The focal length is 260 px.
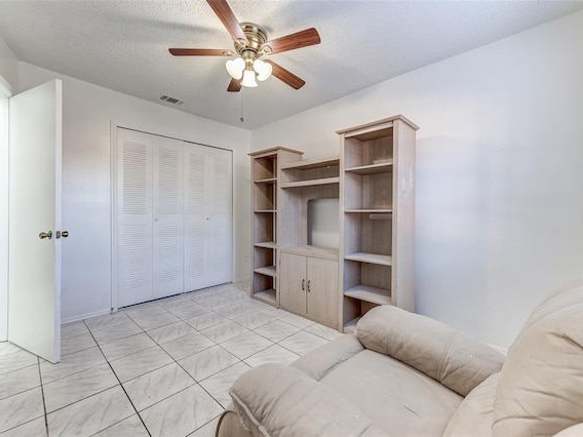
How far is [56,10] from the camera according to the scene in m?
1.82

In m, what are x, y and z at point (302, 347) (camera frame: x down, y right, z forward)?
(1.13, 0.09, 2.25)

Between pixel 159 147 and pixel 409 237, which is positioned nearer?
pixel 409 237

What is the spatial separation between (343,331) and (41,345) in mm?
2548

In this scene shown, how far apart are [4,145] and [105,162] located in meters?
0.78

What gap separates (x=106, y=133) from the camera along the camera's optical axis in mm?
2930

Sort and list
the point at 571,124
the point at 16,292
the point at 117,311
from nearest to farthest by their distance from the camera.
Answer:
the point at 571,124
the point at 16,292
the point at 117,311

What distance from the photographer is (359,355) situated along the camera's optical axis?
1.34 meters

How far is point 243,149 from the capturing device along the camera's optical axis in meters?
4.30

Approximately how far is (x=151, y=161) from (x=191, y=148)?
0.59 metres

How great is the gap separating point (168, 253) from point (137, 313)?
0.82 m

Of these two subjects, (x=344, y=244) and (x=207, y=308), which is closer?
(x=344, y=244)

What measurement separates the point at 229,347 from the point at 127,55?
2.78 m

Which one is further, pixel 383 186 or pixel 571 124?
pixel 383 186

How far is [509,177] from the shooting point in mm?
2068

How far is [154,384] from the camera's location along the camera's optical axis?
1750 millimetres

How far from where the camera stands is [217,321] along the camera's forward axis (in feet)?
9.01

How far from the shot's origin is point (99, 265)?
2884 millimetres

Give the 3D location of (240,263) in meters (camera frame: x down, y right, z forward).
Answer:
(0.75, -0.86, 4.31)

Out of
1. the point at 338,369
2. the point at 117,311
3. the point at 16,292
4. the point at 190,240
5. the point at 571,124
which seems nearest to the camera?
the point at 338,369

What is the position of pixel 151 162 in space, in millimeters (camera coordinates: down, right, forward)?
(-723, -1807, 3283)

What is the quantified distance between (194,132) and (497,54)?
348cm

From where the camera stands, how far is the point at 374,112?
2845mm
